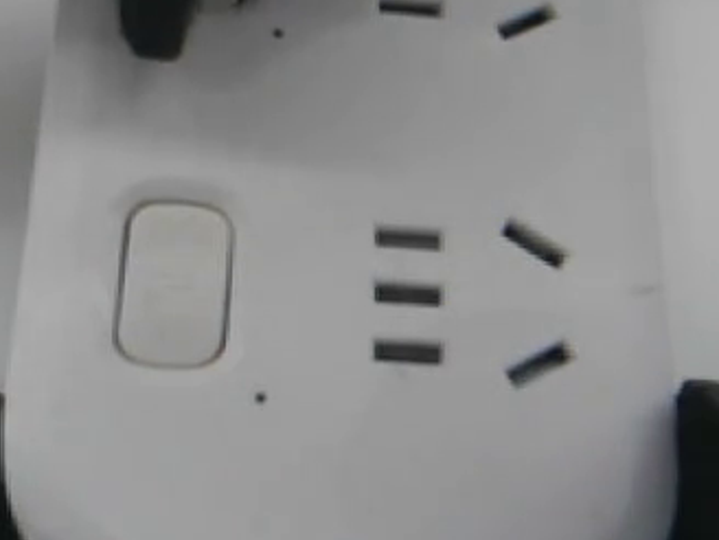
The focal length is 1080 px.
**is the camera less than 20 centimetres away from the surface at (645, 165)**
yes

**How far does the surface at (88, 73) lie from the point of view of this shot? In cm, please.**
11.9 centimetres

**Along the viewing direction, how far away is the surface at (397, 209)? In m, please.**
0.120 metres

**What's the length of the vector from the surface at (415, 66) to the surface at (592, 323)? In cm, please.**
3.6 centimetres

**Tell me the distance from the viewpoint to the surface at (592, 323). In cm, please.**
12.0 centimetres

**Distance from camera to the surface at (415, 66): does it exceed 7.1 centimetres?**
yes

